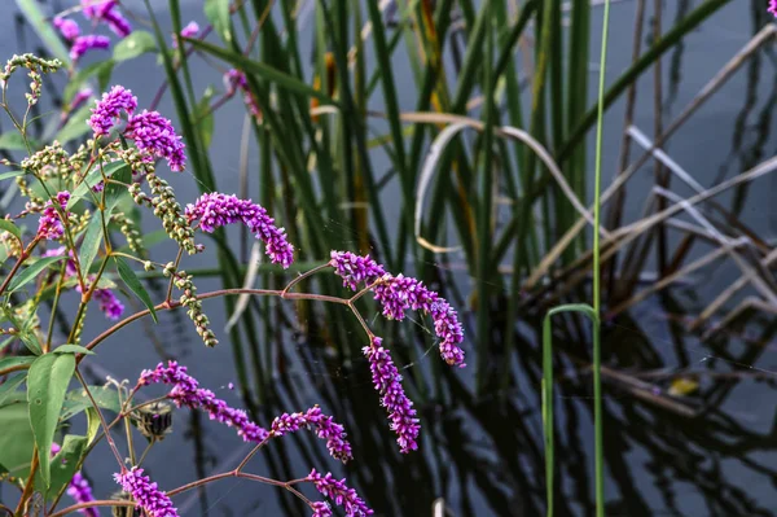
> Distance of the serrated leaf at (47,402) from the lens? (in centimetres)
67.8 centimetres
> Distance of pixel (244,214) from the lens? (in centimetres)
67.1 centimetres
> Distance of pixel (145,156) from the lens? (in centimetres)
69.8 centimetres
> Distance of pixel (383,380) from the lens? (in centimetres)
67.2 centimetres
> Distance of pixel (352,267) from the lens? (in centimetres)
68.1 centimetres
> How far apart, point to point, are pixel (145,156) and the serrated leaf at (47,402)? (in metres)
0.117 metres
